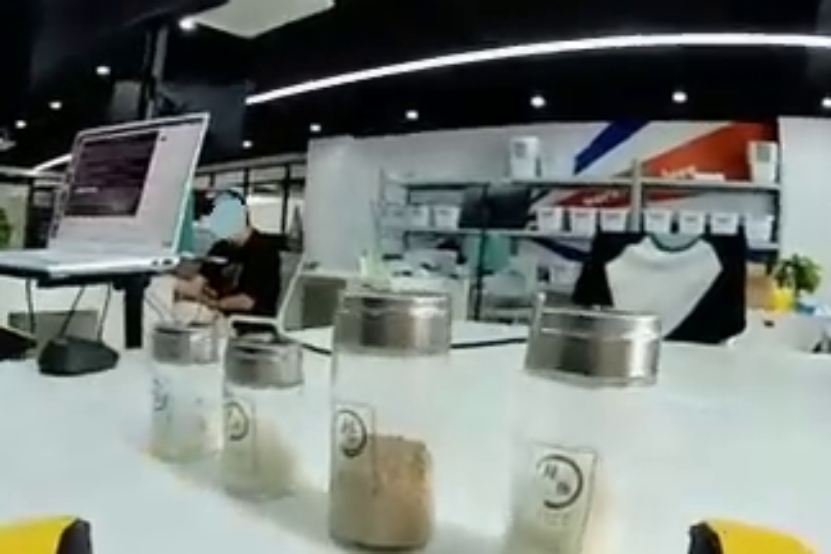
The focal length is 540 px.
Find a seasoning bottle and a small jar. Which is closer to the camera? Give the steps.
Seasoning bottle: at (268, 421), depth ≈ 27.6 cm
Small jar: at (591, 357), depth ≈ 17.8 cm
Compare the depths: 17.8 < 27.6
Closer: small jar
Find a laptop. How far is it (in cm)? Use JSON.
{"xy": [119, 211], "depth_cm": 83.2}
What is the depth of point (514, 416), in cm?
48.2
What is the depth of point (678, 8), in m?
3.238
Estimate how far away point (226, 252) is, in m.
2.503
